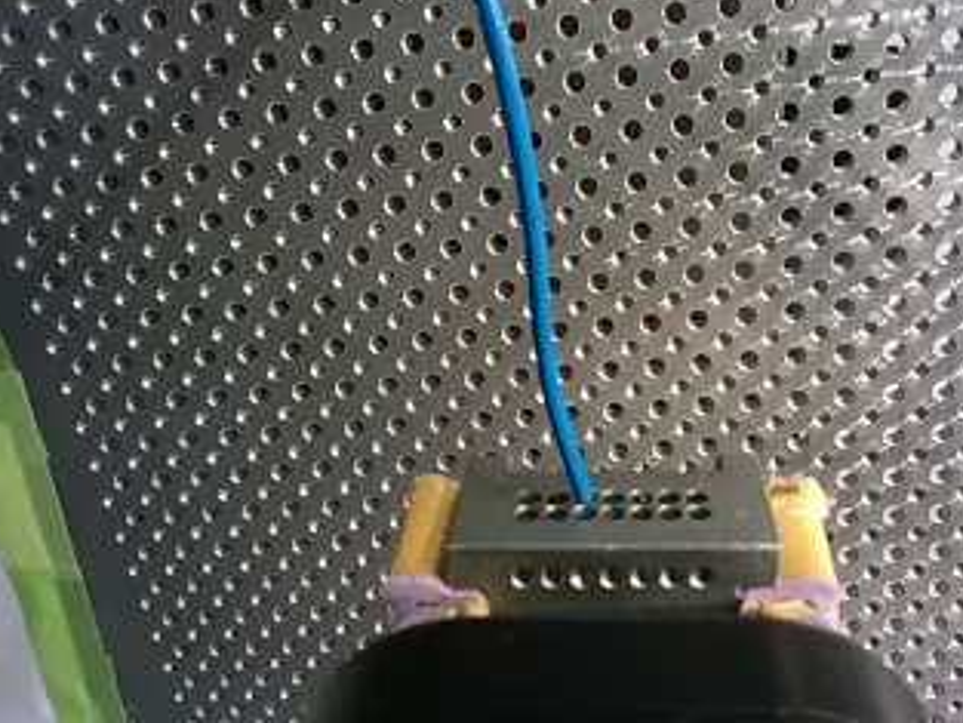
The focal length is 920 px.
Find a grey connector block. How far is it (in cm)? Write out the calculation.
Position in the image: (675, 546)
Edges: (450, 537), (776, 533)
Span in pixels = √((776 − 450)² + (537 − 533)²) = 326 px
Real span ≈ 4.0 cm
Distance from the camera = focal length × real span ÷ span in pixels = 920 × 4.0 ÷ 326 = 11.3 cm
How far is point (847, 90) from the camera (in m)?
0.35
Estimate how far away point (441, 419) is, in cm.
42.2
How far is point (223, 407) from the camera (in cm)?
42.4
